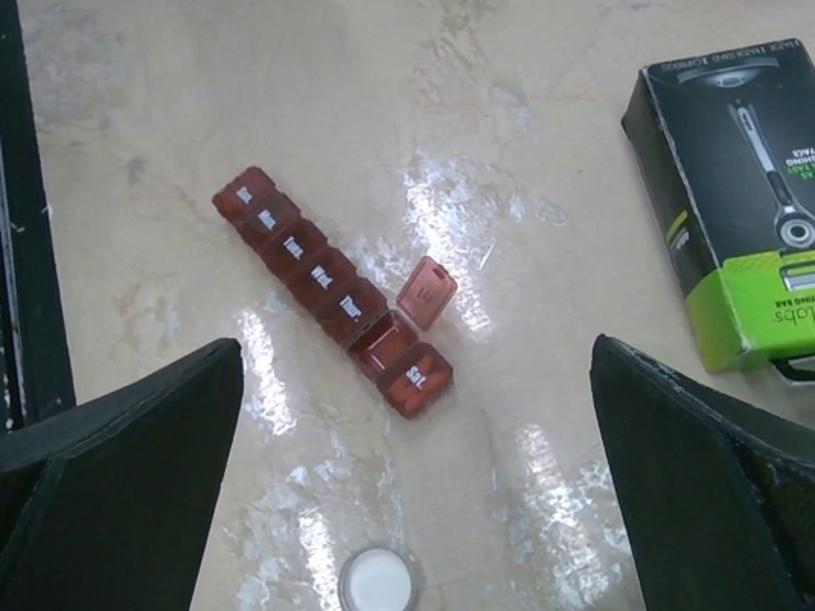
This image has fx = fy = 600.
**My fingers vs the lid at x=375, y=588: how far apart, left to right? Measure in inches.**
Left by 0.9 inches.

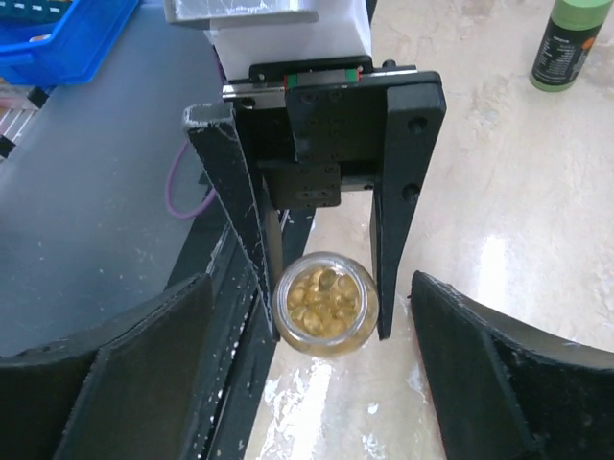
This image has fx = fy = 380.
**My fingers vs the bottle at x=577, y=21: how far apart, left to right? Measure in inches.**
Right by 10.1 inches.

